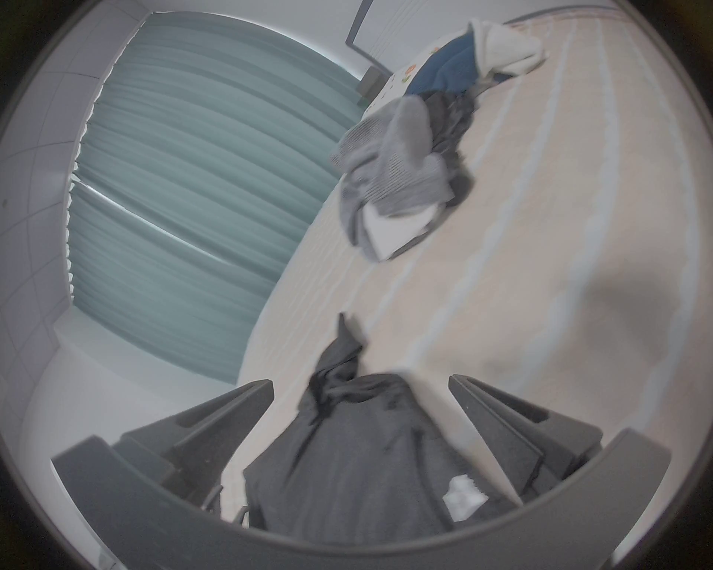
depth of the spot at pixel (450, 214)
Report lengths in mm.
194 mm.
Does the gap between the lens and the spot at pixel (226, 366) exceed 1000 mm? Reply YES or NO.
YES.
Estimate the real-world distance between the spot at pixel (201, 193) and the spot at pixel (264, 302). Report lengths in mm.
1006 mm.
Estimate how far from the lens the spot at pixel (305, 354) is. Report lengths in mm.
355 mm.
Would you say the spot at pixel (264, 302) or the spot at pixel (201, 193) is farther from the camera?
The spot at pixel (264, 302).
